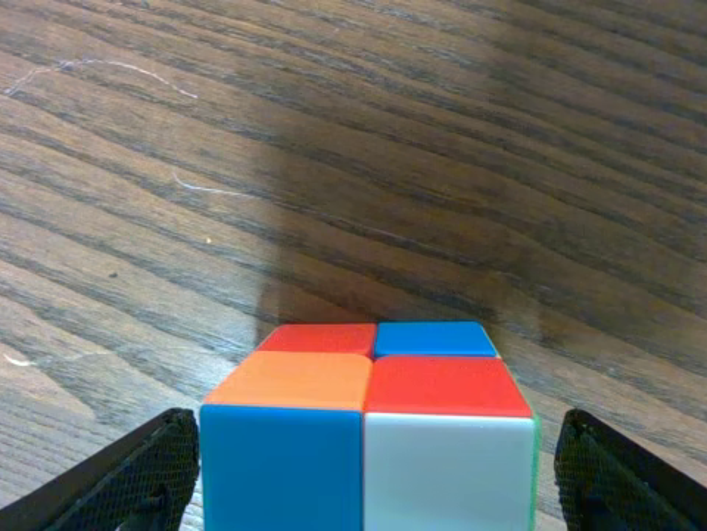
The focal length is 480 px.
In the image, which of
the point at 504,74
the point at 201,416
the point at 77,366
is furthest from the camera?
the point at 77,366

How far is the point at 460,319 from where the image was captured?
0.115 meters

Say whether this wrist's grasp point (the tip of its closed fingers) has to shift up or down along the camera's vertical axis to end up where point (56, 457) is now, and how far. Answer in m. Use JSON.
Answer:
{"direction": "down", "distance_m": 0.020}

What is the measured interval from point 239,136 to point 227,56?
19mm

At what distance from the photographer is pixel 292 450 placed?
0.072 meters

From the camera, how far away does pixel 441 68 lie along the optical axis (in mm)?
109

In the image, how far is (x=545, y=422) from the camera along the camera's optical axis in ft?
0.382

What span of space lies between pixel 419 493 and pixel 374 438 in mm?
11

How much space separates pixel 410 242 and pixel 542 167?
35 mm

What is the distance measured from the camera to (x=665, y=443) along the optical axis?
11.4cm

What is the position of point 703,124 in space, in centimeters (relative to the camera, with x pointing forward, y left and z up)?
(10.4, -7.8, 3.1)

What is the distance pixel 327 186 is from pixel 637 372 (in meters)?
0.087

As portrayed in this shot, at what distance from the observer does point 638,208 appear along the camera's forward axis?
107 millimetres

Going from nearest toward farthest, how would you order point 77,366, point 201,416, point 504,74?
point 201,416
point 504,74
point 77,366

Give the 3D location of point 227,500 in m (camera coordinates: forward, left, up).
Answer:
(0.074, 0.019, -0.036)

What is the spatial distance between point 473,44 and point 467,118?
1.7 cm

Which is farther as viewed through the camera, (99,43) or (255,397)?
(99,43)

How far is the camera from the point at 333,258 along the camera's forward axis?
0.384 ft

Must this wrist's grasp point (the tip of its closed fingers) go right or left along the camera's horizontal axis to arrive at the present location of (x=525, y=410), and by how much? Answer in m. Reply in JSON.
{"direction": "right", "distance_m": 0.023}

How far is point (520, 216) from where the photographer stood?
0.110m

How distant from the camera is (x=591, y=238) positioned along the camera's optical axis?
0.358 ft

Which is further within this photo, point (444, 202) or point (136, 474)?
point (444, 202)

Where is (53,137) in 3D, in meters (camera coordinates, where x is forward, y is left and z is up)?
(0.123, 0.076, 0.032)

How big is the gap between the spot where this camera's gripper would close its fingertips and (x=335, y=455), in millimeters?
25

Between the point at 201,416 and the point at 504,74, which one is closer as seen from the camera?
the point at 201,416

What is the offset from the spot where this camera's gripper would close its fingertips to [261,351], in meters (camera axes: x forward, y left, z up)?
(0.003, 0.021, 0.016)

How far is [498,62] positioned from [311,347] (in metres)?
0.076
